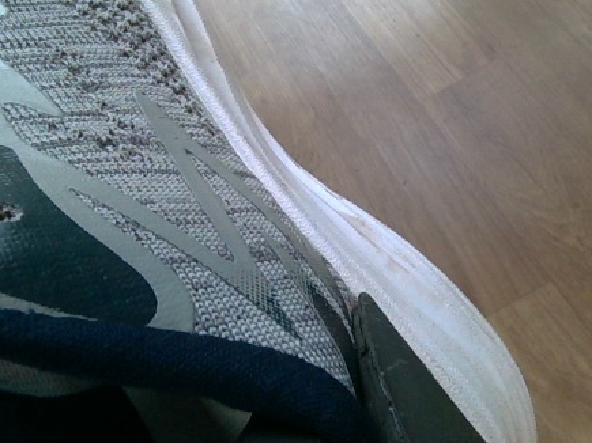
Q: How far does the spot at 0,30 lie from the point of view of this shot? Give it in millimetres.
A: Around 108 mm
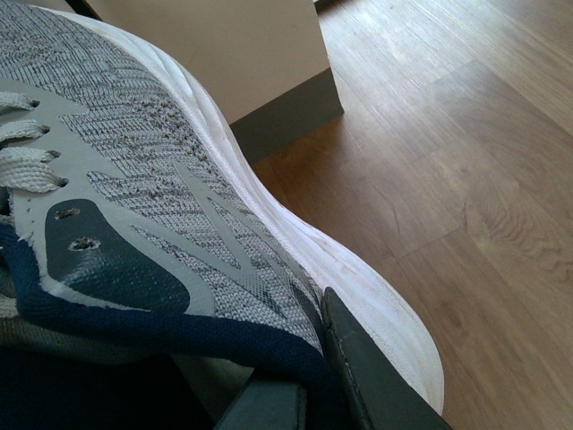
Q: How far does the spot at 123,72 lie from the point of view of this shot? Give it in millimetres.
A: Around 134 mm
